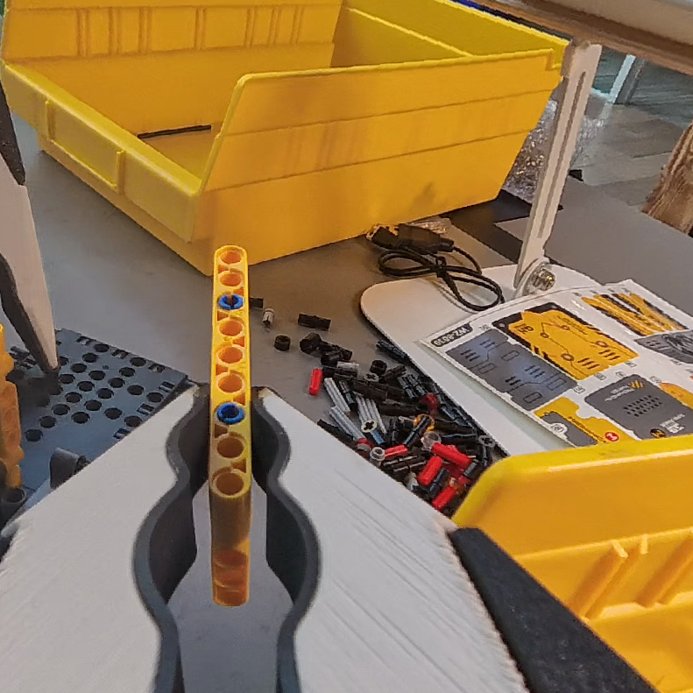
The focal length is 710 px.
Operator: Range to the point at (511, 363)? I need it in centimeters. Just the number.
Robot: 35.6
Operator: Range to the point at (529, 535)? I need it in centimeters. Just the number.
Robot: 14.9
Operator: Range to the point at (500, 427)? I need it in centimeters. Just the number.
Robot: 32.1
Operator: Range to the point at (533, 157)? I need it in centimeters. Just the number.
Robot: 55.9
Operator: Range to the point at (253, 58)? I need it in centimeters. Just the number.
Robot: 57.4
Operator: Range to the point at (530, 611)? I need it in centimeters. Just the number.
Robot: 8.3
